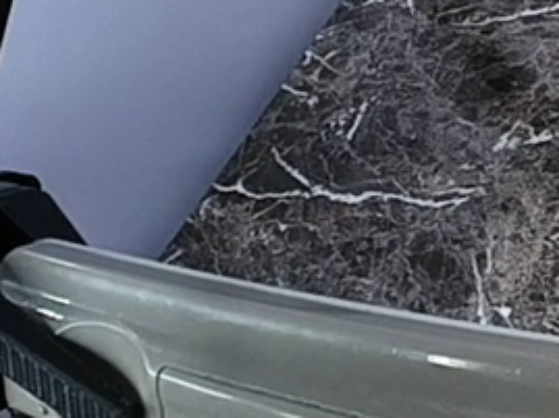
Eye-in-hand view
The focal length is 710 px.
* **the surface at 339,229 to the surface at 476,381 straight line (millimeters):** 427
* **farther one between the surface at 204,375 and the surface at 339,229:** surface at 339,229
* **farther one between the surface at 385,200 and the surface at 208,140:** surface at 208,140
* **the surface at 476,381 distance to camera (millimeters):** 106
* **the surface at 208,140 to the surface at 385,132 straight line (millimeters):** 214
* **depth to the surface at 373,389 (millimeters):** 113
* **distance the surface at 204,375 to the surface at 373,389 (millimeters):** 32
